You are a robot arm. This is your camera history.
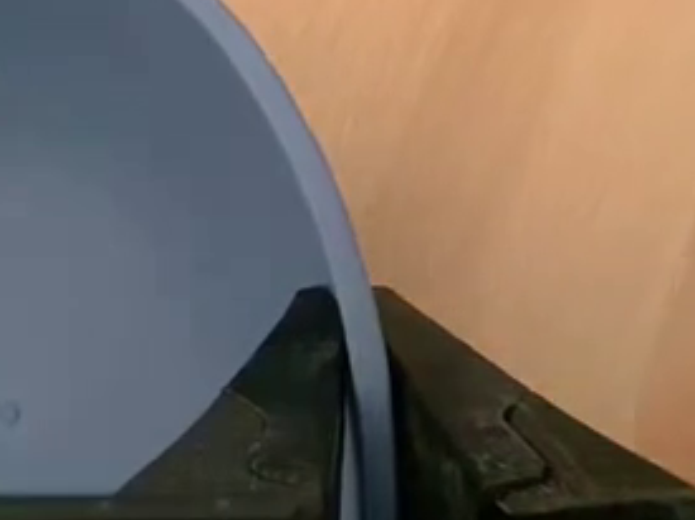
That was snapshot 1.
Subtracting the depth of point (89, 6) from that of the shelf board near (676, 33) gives 3cm.
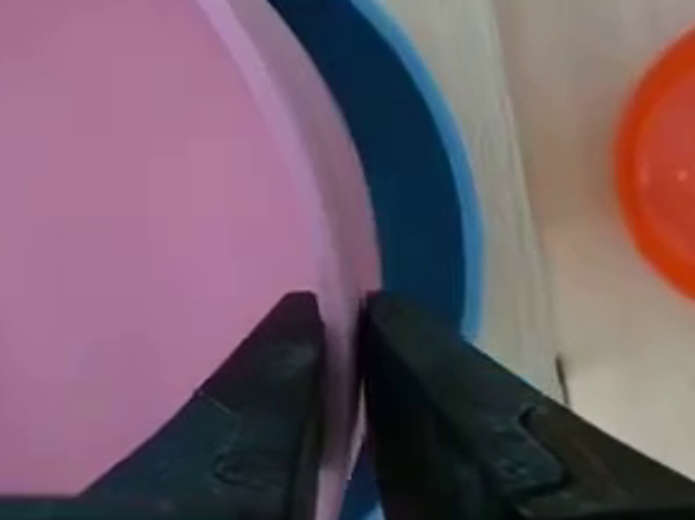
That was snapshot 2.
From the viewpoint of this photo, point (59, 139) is 14cm away.
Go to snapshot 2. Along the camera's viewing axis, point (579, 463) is 7cm out.
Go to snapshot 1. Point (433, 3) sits 16cm from the camera.
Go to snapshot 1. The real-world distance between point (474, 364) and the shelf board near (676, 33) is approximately 9cm.
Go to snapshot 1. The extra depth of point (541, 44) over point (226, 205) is 3cm.
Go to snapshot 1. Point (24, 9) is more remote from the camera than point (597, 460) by 5cm.
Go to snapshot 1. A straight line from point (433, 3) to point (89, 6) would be 7cm long.
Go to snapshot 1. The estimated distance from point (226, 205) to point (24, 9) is 4cm.
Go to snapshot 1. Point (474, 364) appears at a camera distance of 8cm.
